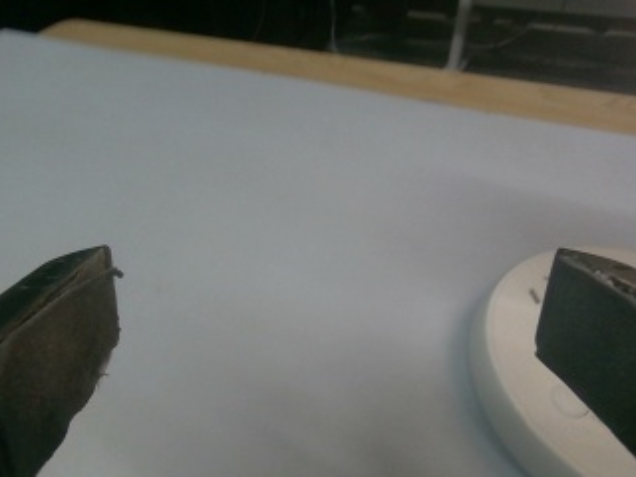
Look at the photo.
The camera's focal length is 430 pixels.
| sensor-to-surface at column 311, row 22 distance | 168.2 cm |
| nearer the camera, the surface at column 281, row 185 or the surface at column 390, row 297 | the surface at column 390, row 297 |
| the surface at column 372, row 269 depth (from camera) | 24.3 cm |
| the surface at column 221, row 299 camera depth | 23.1 cm |
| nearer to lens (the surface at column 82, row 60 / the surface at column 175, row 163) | the surface at column 175, row 163 |
